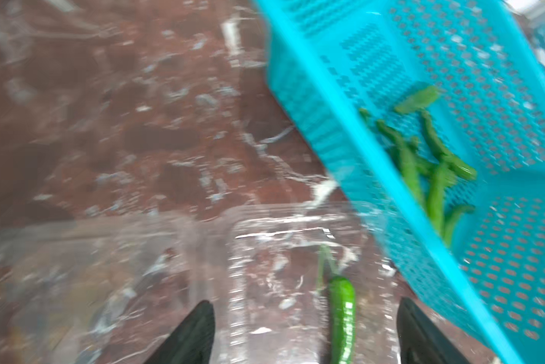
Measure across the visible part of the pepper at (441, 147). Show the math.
Actual span ≈ 8.9 cm
Endpoints: (422, 123), (468, 180)
Span in the image = √((468 - 422)² + (180 - 123)²) = 73 px
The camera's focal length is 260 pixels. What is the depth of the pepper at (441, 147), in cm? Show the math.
Depth = focal length · actual span / span in the image = 260 · 8.9 / 73 = 31.7 cm
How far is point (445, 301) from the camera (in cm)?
22.6
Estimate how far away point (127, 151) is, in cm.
19.1
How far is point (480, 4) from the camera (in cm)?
27.6
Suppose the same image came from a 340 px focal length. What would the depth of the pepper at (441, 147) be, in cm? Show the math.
Depth = focal length · actual span / span in the image = 340 · 8.9 / 73 = 41.5 cm
